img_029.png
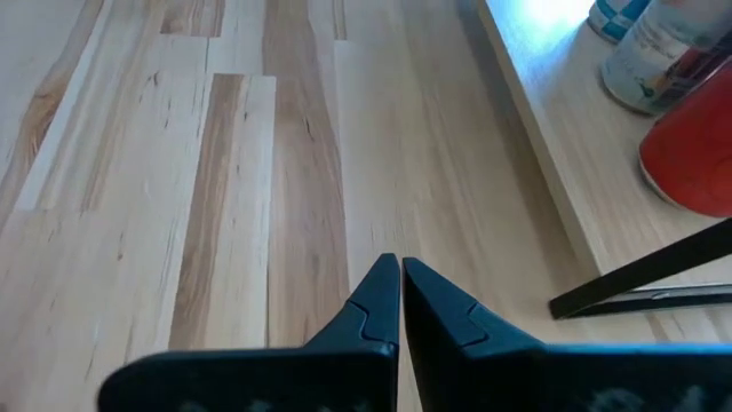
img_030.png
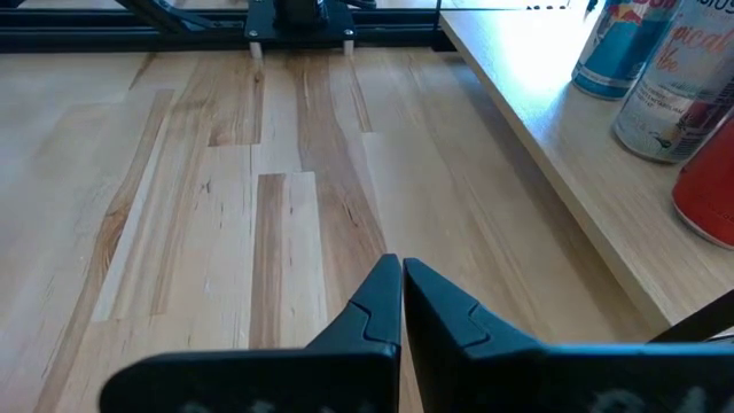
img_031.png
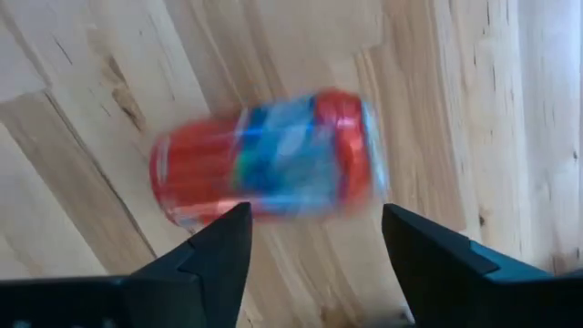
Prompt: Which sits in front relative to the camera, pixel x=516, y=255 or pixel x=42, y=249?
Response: pixel x=42, y=249

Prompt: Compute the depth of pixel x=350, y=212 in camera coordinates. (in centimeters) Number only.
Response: 24.2

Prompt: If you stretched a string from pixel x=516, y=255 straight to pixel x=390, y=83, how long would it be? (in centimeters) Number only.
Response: 20.8

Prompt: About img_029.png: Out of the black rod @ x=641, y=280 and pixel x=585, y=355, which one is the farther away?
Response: black rod @ x=641, y=280

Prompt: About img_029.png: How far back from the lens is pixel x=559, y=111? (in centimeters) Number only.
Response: 23.7

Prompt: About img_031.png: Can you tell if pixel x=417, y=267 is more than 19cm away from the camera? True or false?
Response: false

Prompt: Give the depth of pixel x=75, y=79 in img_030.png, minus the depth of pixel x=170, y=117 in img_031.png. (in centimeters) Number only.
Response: 16.5

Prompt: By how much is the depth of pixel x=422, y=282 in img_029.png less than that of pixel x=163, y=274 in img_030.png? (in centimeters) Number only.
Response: 14.5

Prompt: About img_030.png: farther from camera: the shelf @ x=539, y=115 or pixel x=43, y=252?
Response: shelf @ x=539, y=115

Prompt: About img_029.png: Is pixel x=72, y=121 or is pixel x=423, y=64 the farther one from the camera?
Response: pixel x=423, y=64

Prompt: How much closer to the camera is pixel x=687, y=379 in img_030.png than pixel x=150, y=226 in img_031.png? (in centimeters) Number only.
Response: 19.4

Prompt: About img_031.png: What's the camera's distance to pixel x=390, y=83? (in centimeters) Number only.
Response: 21.0

